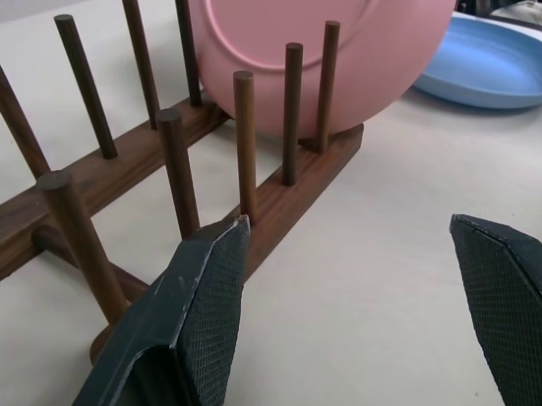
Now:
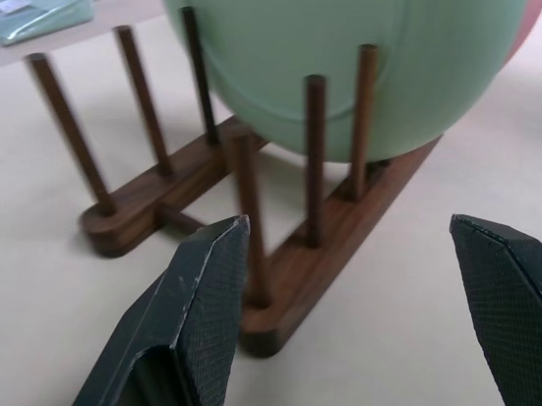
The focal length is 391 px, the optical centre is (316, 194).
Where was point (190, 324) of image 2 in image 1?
on the gripper
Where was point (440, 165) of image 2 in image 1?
[351, 170]
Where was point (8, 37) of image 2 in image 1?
out of view
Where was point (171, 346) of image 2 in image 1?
on the gripper
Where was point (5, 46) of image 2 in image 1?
out of view
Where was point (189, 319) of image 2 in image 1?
on the gripper
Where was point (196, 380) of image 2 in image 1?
on the gripper
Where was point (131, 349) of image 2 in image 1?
on the gripper
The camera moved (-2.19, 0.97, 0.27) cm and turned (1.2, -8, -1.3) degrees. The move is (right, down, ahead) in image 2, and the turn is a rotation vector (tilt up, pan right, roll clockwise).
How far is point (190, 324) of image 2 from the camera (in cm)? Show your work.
Match in image 1: it moves with the camera, so can't triangulate
Depth: about 6.3 cm
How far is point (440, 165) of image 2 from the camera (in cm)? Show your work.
Match in image 1: (351, 170)
Lens distortion: small
Without the rotation = (351, 170) rotated by (-1.2, 8, 1.3) degrees = (407, 179)
Parallax in x = 407 - 440 = -33 px
Pixels from centre = 407 - 316 = 91 px
Depth = (focal length * move right - pixels from centre * move ahead) / parallax = (391 * (-2.19) - 91 * 0.27) / (-33) = (-856.29 - 24.57) / (-33) = -880.86 / (-33) = 26.7 cm
